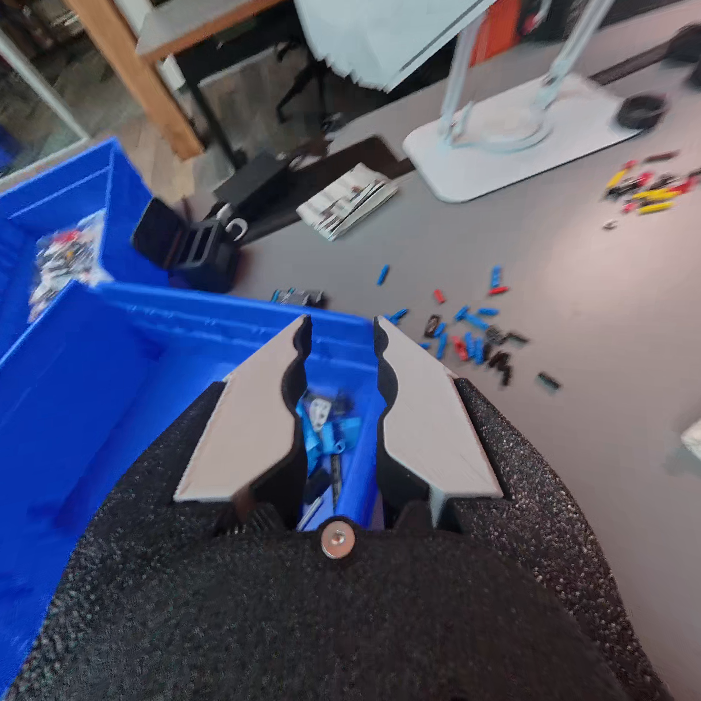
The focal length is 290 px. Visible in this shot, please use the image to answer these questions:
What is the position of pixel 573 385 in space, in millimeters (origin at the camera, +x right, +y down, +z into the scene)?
(166, 26, 220)

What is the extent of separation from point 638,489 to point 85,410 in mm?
443

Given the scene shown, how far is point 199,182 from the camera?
193.1 centimetres

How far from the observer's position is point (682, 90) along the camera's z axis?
1.069ft

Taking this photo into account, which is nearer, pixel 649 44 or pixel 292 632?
pixel 292 632

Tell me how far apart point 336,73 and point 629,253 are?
2.622 metres

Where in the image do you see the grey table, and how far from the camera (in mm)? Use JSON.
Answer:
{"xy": [569, 436], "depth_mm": 205}

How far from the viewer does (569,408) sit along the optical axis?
21.3cm

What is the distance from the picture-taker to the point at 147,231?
1.009ft

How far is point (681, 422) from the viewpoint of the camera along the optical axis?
7.62 inches

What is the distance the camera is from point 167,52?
1.107 metres

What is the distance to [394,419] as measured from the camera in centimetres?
8.1

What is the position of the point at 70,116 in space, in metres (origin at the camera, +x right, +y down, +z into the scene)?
(-2.549, -2.128, 2.676)

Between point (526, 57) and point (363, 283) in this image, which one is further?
point (526, 57)

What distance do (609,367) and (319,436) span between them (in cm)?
22.5

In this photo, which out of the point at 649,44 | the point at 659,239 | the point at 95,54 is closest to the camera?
the point at 659,239

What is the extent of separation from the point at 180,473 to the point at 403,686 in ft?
0.183

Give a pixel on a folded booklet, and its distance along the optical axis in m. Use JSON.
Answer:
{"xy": [347, 206], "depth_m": 0.360}

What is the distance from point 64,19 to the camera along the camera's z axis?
382.7 cm
